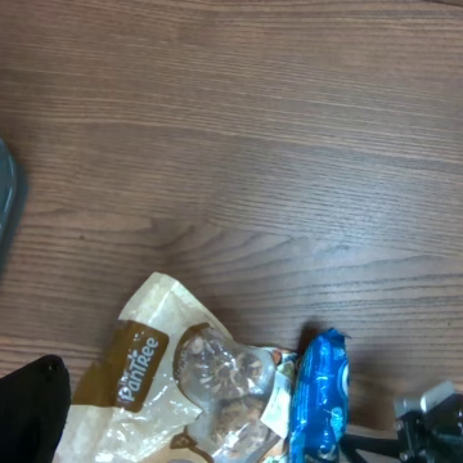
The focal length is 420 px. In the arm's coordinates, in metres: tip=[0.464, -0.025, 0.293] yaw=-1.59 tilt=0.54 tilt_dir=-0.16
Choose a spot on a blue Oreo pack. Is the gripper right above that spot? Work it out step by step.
Blue Oreo pack: pixel (320, 392)
Where the gripper would land: (255, 293)
Gap right in the image ≈ 0.055 m
Gap up in the image ≈ -0.080 m
Image right, in the arm's axes = (cos(yaw), sin(yaw)) = (cos(-1.59), sin(-1.59)) = (-0.019, -1.000)
Image up, in the arm's axes = (-sin(yaw), cos(yaw)) = (1.000, -0.019)
Move = gap right × image right + gap up × image up = 0.055 × (-0.019, -1.000) + (-0.080) × (1.000, -0.019) = (-0.081, -0.053) m
Target = tip + move = (0.464, -0.025) + (-0.081, -0.053) = (0.383, -0.078) m
Distance to move = √((-0.081)² + (-0.053)²) = 0.097 m
Lined up (within 0.02 m)? 0.097 ≥ 0.02, so no
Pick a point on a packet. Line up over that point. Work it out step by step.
Packet: pixel (183, 396)
Where the gripper would land: (255, 293)
Gap right in the image ≈ -0.059 m
Gap up in the image ≈ -0.084 m
Image right, in the arm's axes = (cos(yaw), sin(yaw)) = (cos(-1.59), sin(-1.59)) = (-0.019, -1.000)
Image up, in the arm's axes = (-sin(yaw), cos(yaw)) = (1.000, -0.019)
Move = gap right × image right + gap up × image up = -0.059 × (-0.019, -1.000) + (-0.084) × (1.000, -0.019) = (-0.083, 0.061) m
Target = tip + move = (0.464, -0.025) + (-0.083, 0.061) = (0.381, 0.036) m
Distance to move = √((-0.083)² + 0.061²) = 0.103 m
Already lined up (within 0.02 m)? 0.103 ≥ 0.02, so no
